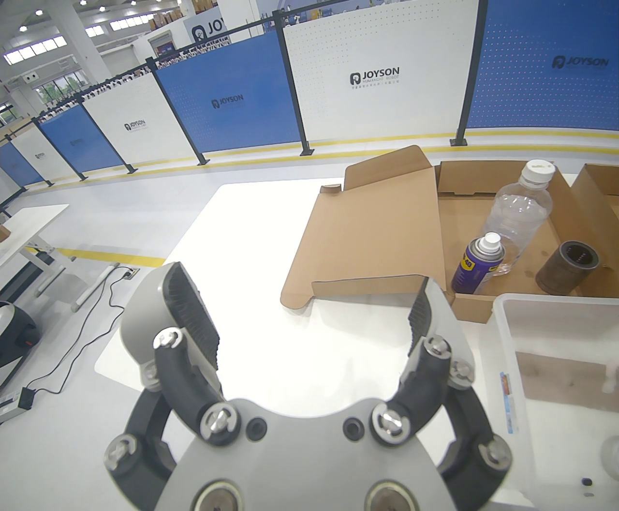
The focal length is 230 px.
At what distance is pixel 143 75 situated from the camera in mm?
2328

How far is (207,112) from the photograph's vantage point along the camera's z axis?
251.0cm

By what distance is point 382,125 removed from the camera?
2.17 m

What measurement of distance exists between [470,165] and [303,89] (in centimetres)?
221.7

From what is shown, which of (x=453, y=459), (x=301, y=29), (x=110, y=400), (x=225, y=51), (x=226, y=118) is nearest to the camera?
(x=453, y=459)

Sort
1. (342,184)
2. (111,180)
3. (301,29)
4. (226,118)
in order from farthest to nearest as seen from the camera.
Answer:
(111,180)
(226,118)
(301,29)
(342,184)

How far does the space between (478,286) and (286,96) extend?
2532 mm

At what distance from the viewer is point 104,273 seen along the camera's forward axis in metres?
1.88

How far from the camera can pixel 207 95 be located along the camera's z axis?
2355 mm

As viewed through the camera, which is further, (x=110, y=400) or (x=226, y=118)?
(x=226, y=118)

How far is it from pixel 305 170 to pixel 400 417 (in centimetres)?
243.8

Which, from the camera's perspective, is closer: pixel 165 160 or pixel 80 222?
pixel 80 222

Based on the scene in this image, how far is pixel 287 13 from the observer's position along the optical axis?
5.542 ft

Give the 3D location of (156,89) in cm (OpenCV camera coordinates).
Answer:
(-164.6, -195.4, 242.2)

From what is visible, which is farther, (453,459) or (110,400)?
(110,400)

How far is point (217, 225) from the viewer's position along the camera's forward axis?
2.037 ft

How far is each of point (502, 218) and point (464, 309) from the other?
0.423 ft

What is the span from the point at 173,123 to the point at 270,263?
3.22 m

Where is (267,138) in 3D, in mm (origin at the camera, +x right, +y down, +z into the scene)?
(-427, -1444, 2583)

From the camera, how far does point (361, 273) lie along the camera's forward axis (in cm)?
38.6

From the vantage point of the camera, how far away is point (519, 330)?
11.78 inches

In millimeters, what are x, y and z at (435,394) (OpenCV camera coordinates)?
(40, 39, 69)

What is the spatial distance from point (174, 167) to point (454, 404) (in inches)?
153.47
